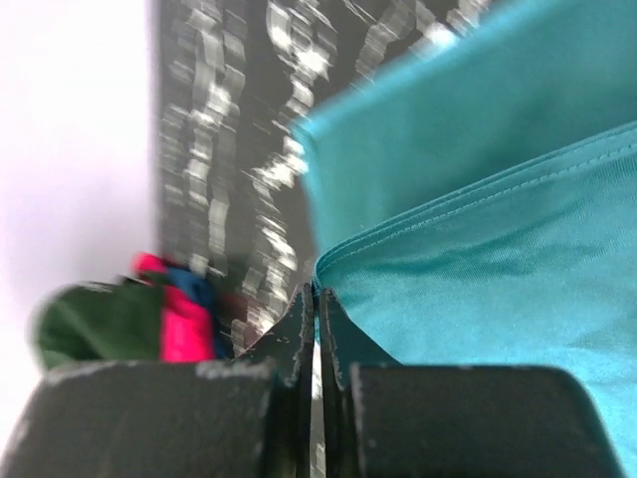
What's nearer the camera in this picture, the spot at (x=43, y=358) or the spot at (x=455, y=308)? -> The spot at (x=455, y=308).
Is the camera closer to the spot at (x=284, y=219) than to the spot at (x=11, y=225)? -> Yep.
Work out how far the spot at (x=132, y=403) is from the camera's viewpoint. (in cm) No need to be exact. -> 3 centimeters.
Quick one: depth of the spot at (x=99, y=33) in cm? No need to be exact. -> 40 centimeters.
Straight-line distance, the spot at (x=11, y=225) to the spot at (x=505, y=351) in cm? No need to be exact. -> 49 centimeters.
